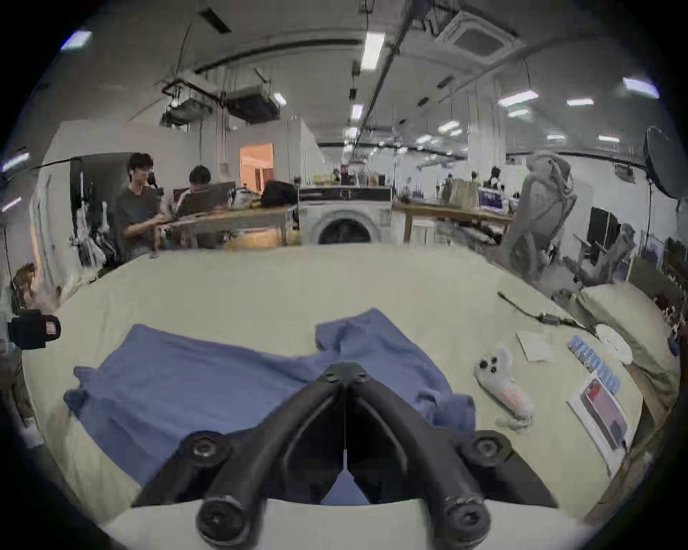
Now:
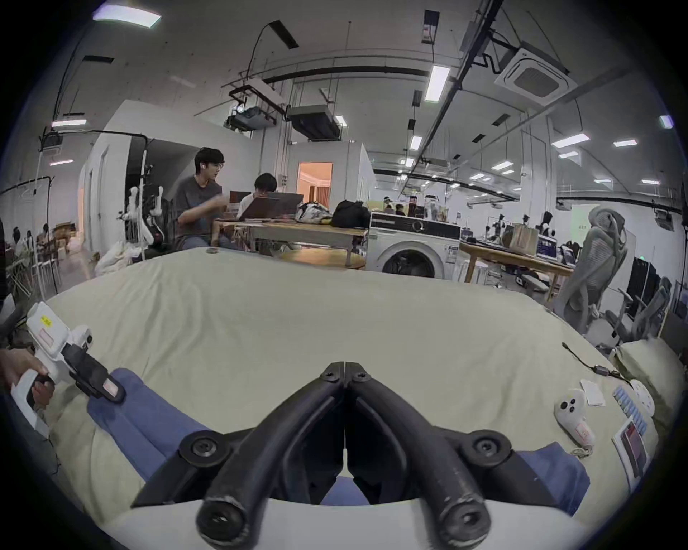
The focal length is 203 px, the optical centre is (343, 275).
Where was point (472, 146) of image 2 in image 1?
[417, 110]
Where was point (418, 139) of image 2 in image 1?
[359, 107]
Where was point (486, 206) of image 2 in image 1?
[436, 167]
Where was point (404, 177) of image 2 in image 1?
[351, 148]
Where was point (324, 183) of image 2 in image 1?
[267, 165]
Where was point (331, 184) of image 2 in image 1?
[273, 165]
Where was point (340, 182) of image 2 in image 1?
[282, 162]
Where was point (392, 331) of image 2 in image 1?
[297, 300]
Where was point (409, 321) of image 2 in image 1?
[318, 288]
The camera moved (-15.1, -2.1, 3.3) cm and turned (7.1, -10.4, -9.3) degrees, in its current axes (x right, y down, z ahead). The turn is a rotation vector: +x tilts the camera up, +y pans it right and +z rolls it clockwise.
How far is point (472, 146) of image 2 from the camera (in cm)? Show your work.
Same point in image 1: (417, 110)
Lens distortion: too large to triangulate
Depth ≈ 587.1 cm
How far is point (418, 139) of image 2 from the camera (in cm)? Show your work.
Same point in image 1: (359, 107)
Lens distortion: too large to triangulate
Depth ≈ 534.0 cm
